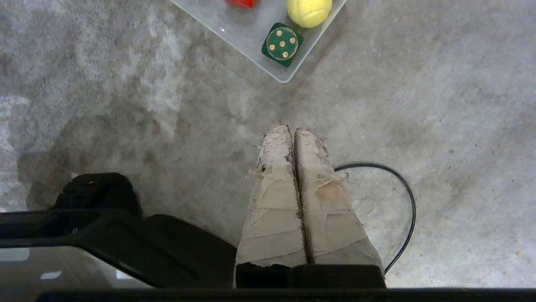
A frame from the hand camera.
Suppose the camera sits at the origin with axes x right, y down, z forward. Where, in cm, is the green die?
(2.2, -16.0, 38.4)
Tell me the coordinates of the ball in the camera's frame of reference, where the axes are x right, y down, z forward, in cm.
(5.0, -19.0, 37.3)
